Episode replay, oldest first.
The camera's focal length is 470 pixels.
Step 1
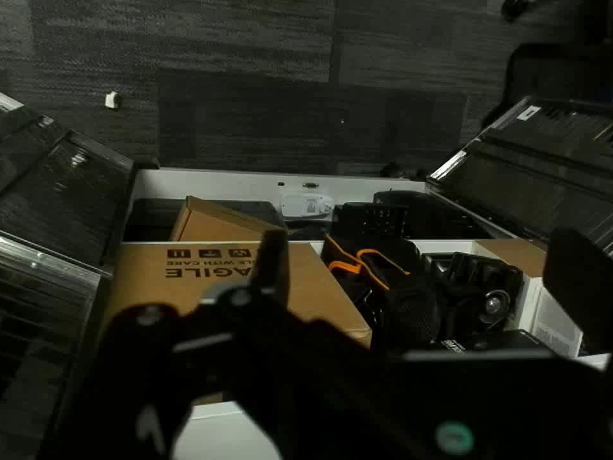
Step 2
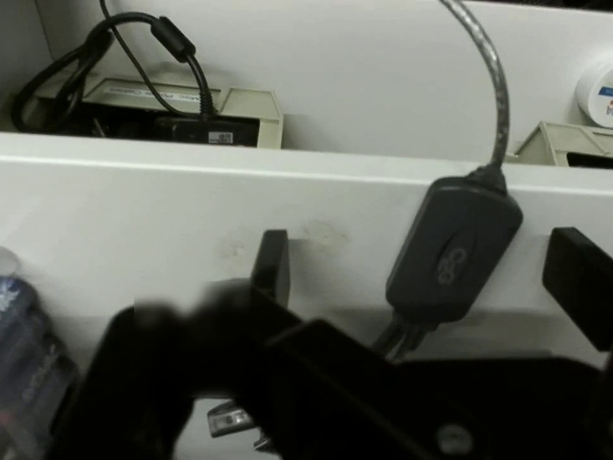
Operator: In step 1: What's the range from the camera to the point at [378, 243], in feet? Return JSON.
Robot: {"estimate_ft": 2.8}
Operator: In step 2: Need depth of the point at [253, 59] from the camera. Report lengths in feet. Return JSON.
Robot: {"estimate_ft": 1.6}
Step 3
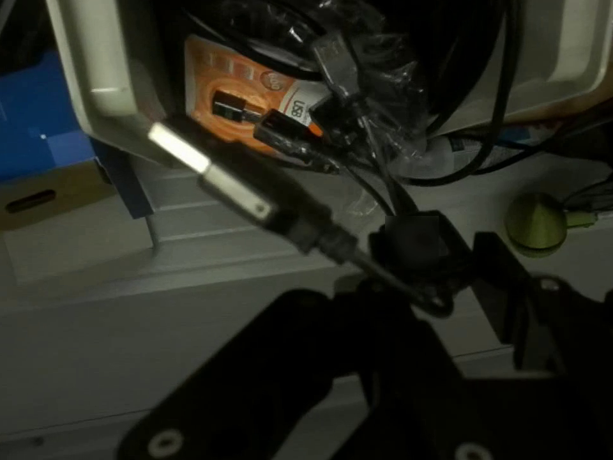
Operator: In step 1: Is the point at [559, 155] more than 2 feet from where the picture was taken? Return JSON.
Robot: {"estimate": true}
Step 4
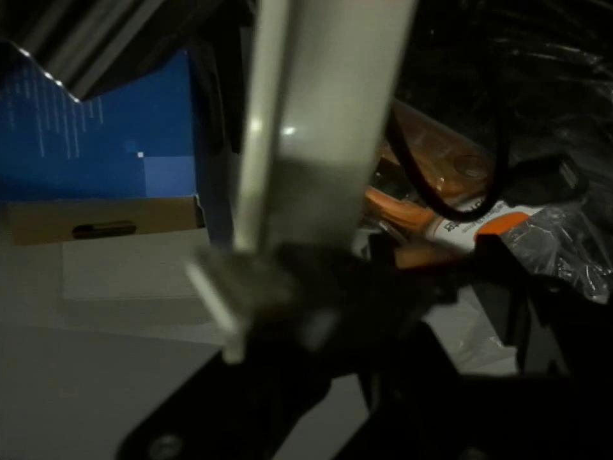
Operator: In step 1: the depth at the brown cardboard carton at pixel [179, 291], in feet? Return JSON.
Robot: {"estimate_ft": 2.1}
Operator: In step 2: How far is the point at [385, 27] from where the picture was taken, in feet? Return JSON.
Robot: {"estimate_ft": 1.5}
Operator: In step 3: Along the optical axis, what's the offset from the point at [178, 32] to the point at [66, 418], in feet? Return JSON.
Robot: {"estimate_ft": 0.5}
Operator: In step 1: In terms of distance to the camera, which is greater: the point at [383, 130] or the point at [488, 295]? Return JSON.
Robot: {"estimate": "point at [383, 130]"}
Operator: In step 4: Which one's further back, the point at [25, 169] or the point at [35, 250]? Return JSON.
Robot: {"estimate": "point at [35, 250]"}
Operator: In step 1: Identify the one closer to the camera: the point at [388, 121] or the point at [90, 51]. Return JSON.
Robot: {"estimate": "point at [90, 51]"}
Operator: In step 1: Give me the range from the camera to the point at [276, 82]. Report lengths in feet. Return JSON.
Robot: {"estimate_ft": 4.5}
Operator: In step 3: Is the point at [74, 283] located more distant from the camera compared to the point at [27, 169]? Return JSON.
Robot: {"estimate": true}
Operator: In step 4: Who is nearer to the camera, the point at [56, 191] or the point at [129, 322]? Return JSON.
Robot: {"estimate": "point at [56, 191]"}
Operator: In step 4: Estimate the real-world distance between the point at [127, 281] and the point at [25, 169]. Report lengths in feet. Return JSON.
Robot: {"estimate_ft": 0.3}
